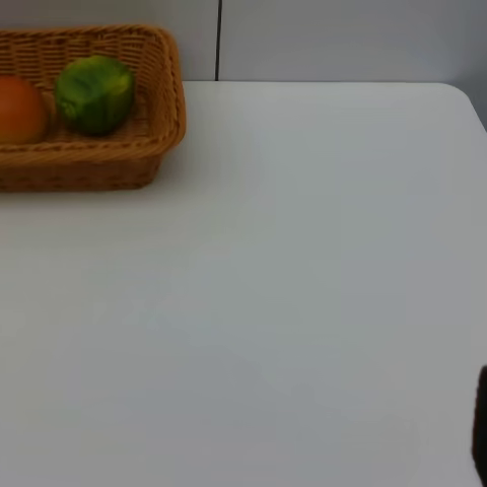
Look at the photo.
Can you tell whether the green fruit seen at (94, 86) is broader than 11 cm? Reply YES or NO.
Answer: NO
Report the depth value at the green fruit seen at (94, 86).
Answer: Approximately 20.3 in
